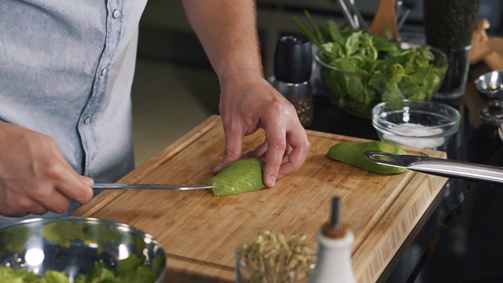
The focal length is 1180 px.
camera proximity the chef's knife seen at <149, 186> vs the black pepper grinder seen at <295, 74>: the chef's knife
the clear glass bowl seen at <368, 93> depth from viewpoint: 1.9 m
the green avocado slice seen at <359, 157> size along longest axis: 0.1 m
